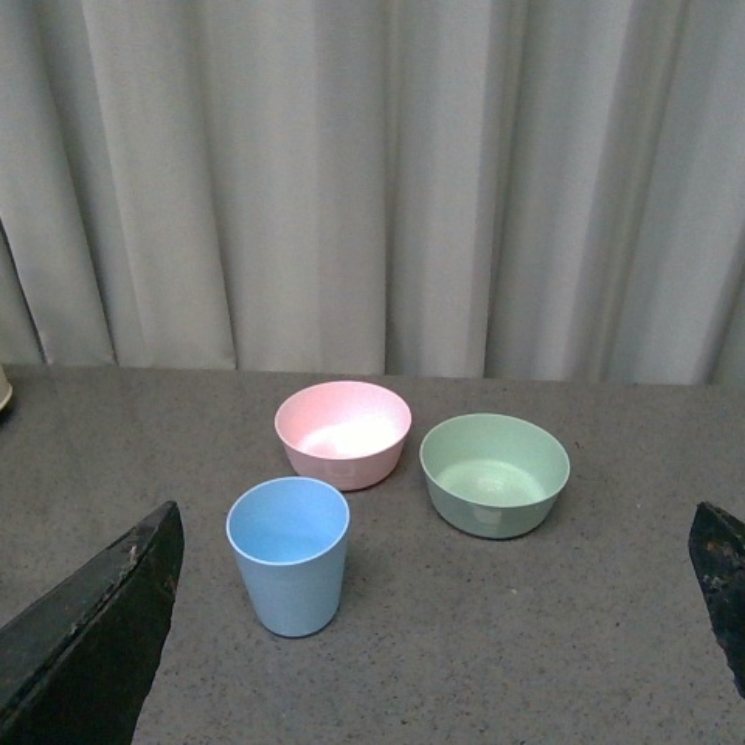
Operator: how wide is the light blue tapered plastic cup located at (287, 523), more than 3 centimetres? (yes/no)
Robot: Yes
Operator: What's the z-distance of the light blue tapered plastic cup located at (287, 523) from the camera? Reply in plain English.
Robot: Looks like 42.8 centimetres.
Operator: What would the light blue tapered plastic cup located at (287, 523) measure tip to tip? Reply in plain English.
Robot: It measures roughly 10.0 centimetres.
